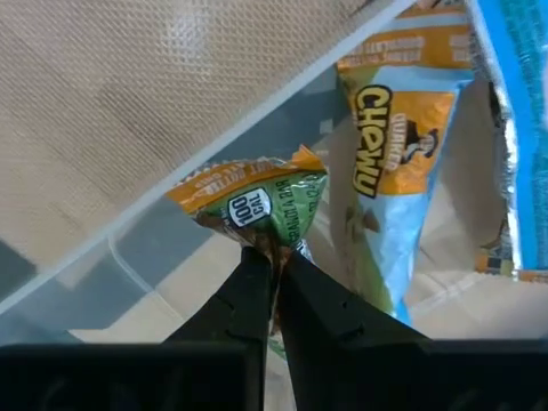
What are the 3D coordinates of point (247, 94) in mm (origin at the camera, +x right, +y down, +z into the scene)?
(-10, -41, 136)

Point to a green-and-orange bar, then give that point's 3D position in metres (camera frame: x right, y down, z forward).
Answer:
(246, 206), at (-0.007, 0.000, 0.095)

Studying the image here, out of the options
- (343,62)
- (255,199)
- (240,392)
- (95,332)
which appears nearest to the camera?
(240,392)

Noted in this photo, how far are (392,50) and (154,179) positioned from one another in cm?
9.6

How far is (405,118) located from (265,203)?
50 millimetres

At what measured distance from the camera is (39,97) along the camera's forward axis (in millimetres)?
130

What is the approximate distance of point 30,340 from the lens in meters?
0.168

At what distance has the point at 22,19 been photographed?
0.121 m

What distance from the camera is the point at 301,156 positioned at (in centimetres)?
9.8

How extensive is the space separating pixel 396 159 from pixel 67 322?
157 mm

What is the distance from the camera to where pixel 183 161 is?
0.144m

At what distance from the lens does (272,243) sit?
0.097 metres

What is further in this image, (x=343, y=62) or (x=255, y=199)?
(x=343, y=62)

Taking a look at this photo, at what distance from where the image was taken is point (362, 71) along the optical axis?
11.5 cm

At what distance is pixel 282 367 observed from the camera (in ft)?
0.608

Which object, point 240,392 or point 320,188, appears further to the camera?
point 320,188

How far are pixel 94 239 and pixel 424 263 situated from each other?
0.466 ft

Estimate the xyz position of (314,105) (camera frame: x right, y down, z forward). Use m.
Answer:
(0.014, -0.037, 0.138)
